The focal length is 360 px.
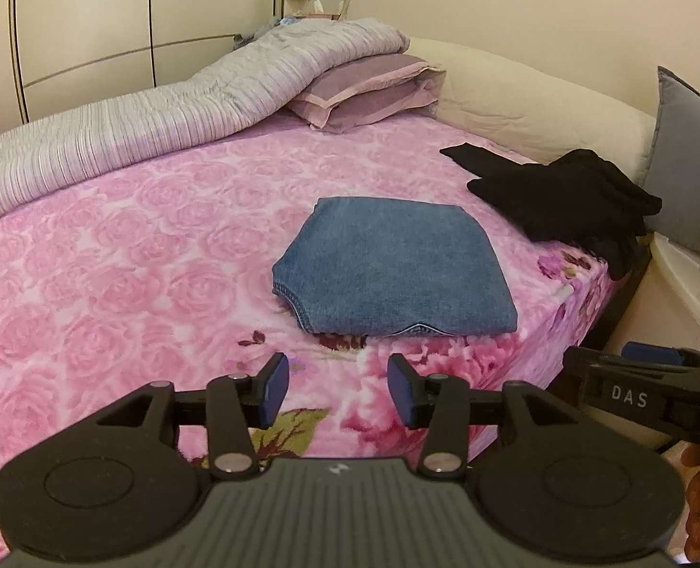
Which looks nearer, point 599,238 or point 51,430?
point 51,430

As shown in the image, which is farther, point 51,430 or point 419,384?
point 51,430

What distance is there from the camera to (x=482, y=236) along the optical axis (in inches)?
18.25

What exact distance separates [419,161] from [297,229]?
415 millimetres

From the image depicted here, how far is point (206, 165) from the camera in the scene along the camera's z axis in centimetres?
74.1

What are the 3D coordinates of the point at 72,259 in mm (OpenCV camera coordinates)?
(-465, -39, 469)

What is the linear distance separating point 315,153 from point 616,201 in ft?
2.298

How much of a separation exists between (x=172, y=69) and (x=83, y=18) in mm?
708

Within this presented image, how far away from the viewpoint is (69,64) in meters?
1.255

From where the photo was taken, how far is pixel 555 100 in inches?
30.58

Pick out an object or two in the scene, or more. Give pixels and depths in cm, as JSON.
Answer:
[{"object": "pink floral blanket", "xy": [130, 257], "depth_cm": 48.9}, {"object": "folded jeans", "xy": [391, 268], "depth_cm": 42.2}]

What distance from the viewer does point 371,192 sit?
2.236ft

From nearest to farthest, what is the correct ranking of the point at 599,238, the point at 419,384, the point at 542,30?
1. the point at 419,384
2. the point at 599,238
3. the point at 542,30

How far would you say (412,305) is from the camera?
38.5cm

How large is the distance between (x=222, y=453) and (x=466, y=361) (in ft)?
1.168

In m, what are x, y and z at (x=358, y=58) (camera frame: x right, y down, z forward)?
(0.030, -0.680, 0.930)

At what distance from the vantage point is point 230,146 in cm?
82.6

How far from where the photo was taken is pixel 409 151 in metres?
0.863
